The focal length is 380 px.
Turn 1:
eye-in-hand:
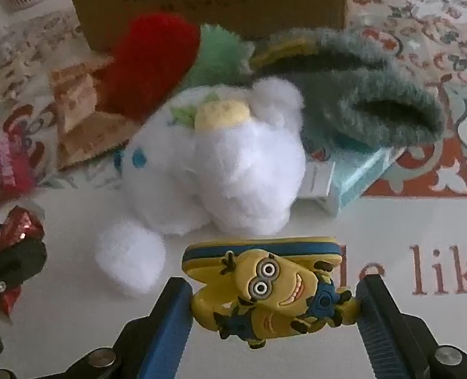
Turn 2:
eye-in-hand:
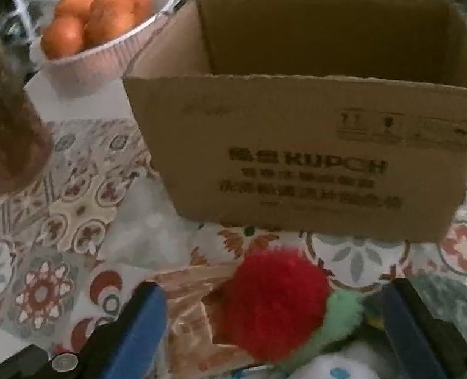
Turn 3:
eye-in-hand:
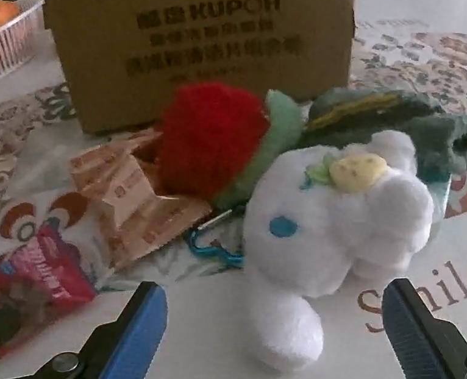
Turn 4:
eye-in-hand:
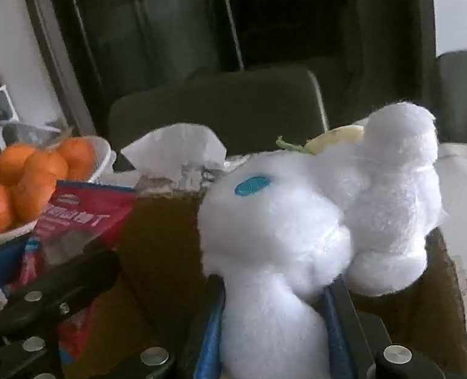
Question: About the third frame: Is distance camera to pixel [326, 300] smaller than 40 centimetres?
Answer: Yes

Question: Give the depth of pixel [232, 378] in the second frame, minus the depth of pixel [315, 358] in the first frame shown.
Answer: 9.8 centimetres

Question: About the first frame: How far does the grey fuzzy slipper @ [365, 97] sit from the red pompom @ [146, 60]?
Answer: 12.8 centimetres

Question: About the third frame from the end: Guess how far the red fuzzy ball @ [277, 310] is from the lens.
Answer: 21.4 centimetres

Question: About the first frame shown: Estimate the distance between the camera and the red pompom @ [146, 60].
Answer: 20.7 centimetres

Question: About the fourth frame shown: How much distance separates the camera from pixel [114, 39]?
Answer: 148.9 centimetres

